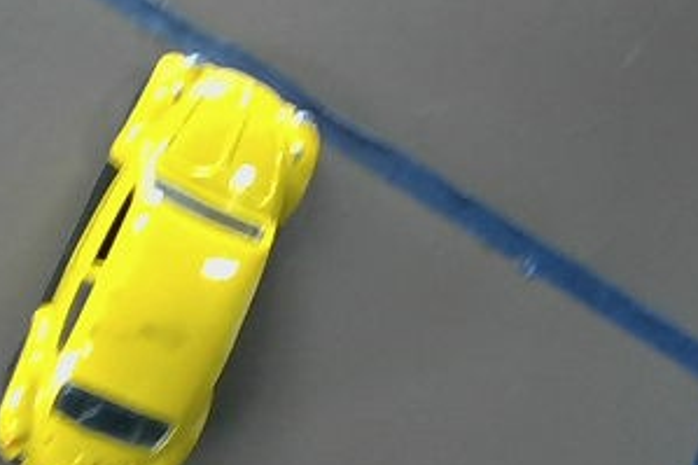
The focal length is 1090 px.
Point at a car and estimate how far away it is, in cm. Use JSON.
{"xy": [129, 342], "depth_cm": 25.1}
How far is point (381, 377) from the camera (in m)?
0.299
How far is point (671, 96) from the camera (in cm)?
34.0
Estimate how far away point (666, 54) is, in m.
0.341
